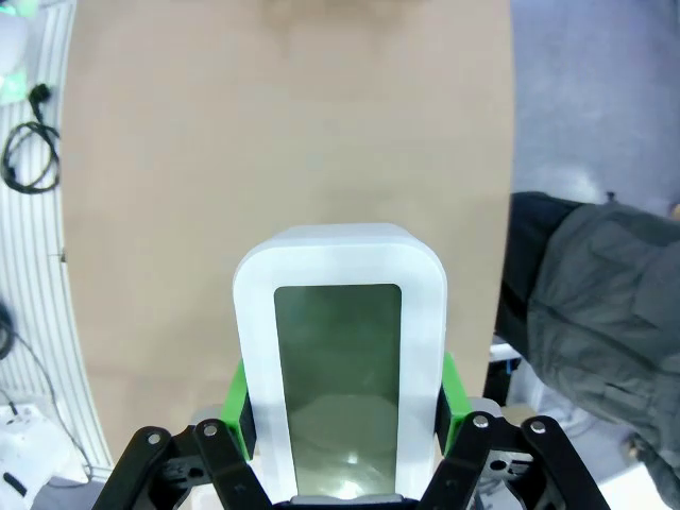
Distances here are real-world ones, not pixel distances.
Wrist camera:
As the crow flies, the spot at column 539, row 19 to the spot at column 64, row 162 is 174.0 cm.
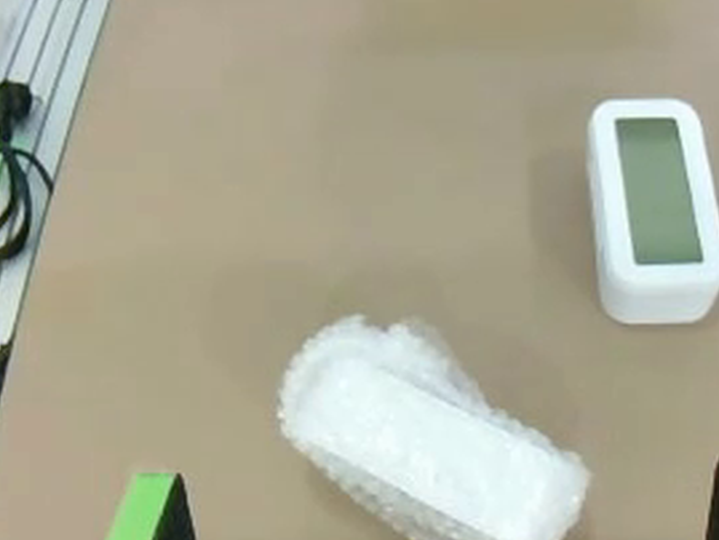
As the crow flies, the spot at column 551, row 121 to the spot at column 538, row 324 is 15.7 cm.
